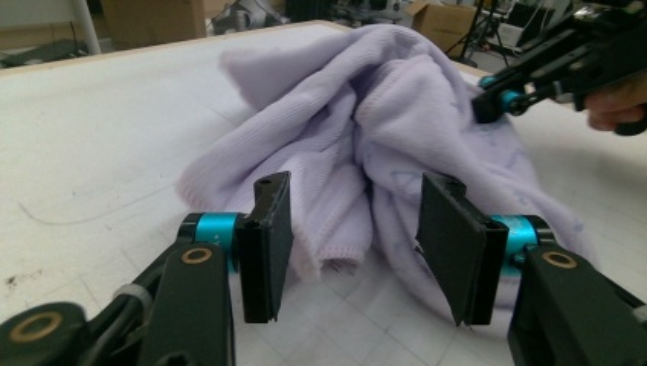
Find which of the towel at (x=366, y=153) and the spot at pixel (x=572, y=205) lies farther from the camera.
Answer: spot at pixel (x=572, y=205)
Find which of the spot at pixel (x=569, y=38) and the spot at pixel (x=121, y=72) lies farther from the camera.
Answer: spot at pixel (x=121, y=72)
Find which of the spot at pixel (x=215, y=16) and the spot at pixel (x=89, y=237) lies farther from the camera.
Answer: spot at pixel (x=215, y=16)
